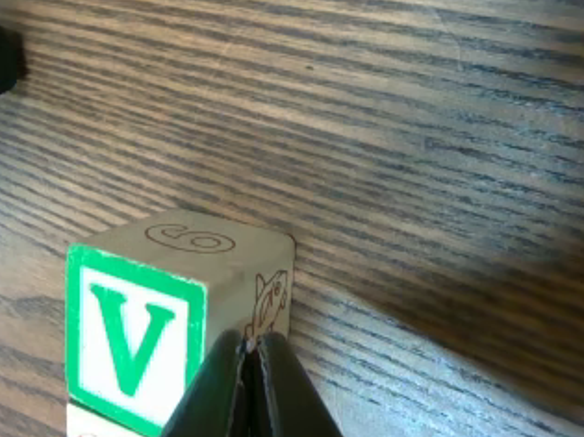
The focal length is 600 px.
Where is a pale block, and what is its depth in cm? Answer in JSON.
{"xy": [177, 276], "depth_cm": 9.5}
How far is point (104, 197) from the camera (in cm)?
14.0
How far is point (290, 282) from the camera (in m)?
0.116
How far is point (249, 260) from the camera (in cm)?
10.3
